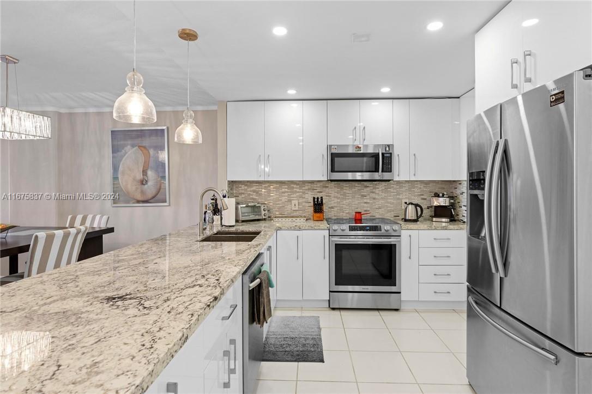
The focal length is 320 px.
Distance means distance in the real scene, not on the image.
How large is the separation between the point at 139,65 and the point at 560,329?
3654 mm

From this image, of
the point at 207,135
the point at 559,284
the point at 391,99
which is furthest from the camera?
the point at 207,135

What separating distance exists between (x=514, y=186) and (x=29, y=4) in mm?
3117

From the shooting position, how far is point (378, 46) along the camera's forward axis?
7.92 ft

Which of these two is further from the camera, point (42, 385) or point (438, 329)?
point (438, 329)

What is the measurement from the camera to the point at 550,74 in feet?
4.67

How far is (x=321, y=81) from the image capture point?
10.5ft

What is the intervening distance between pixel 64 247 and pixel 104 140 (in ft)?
8.56

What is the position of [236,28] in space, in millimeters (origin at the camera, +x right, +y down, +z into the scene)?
(-395, -1114, 2137)

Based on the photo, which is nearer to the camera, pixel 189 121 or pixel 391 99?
pixel 189 121

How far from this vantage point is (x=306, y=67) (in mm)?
2848

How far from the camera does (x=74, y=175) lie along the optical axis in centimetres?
491

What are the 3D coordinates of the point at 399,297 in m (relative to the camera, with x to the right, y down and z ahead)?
(1.10, 1.07, 3.42)

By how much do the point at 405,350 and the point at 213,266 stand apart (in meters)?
1.84

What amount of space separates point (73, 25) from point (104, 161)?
2871 mm

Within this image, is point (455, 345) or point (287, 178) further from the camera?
point (287, 178)

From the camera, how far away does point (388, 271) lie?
11.3ft

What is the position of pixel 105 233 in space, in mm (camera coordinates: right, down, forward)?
(-2130, 408, 3611)

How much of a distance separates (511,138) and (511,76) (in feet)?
1.38

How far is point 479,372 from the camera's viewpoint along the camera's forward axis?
188 centimetres

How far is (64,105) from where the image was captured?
15.3 ft

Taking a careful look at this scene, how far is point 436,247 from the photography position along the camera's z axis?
11.2 ft

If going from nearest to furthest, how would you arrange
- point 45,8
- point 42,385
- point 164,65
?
point 42,385
point 45,8
point 164,65
